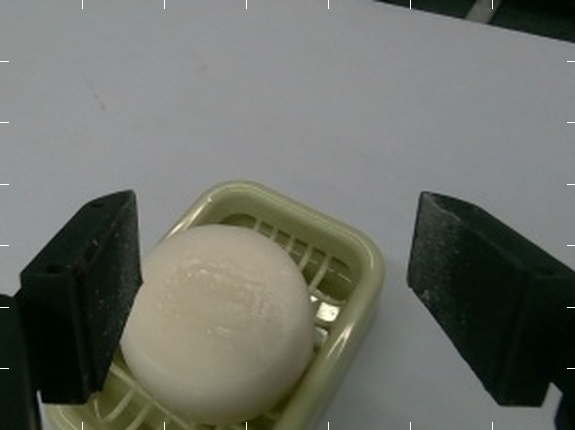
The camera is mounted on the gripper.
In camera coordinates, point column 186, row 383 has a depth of thirteen centimetres.
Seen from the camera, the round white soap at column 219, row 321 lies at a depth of fourteen centimetres.
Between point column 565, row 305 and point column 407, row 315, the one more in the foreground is point column 565, row 305.
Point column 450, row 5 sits one hundred forty-two centimetres from the camera.
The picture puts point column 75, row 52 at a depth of thirty-one centimetres.
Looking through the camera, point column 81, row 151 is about twenty-six centimetres away.
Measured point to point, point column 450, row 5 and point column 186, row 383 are one hundred fifty-six centimetres apart.
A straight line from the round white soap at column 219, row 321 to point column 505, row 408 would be twelve centimetres long.
